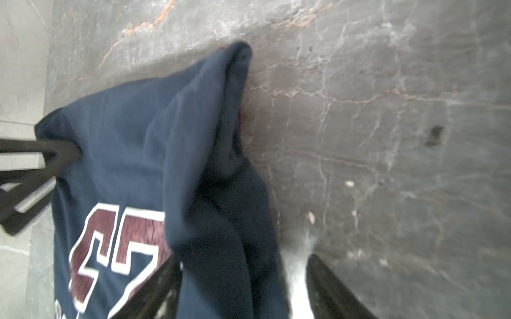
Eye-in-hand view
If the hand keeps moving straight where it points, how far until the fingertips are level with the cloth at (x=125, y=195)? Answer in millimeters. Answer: 63 millimeters.
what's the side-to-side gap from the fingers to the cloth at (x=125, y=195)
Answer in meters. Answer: 0.103 meters to the left.
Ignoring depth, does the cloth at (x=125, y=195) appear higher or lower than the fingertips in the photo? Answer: Higher.
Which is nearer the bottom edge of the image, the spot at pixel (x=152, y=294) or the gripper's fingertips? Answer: The spot at pixel (x=152, y=294).
